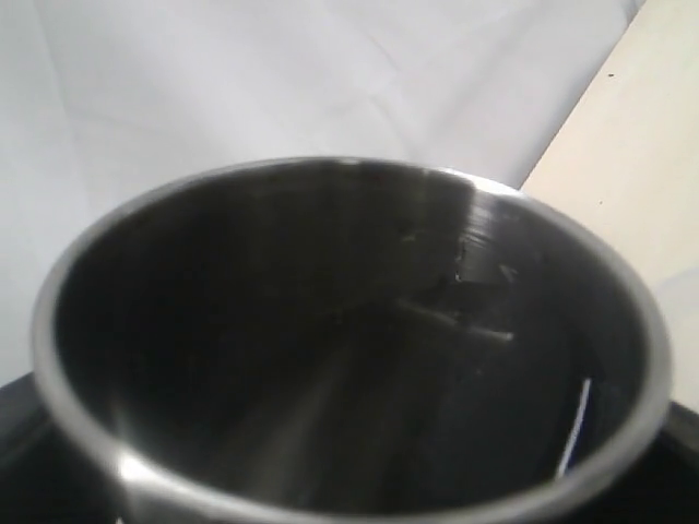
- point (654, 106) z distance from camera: 51.3 centimeters.
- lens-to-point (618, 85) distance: 58.3 centimeters.
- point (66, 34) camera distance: 32.1 centimeters.
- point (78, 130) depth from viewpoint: 32.2 centimeters.
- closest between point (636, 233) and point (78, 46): Point (78, 46).
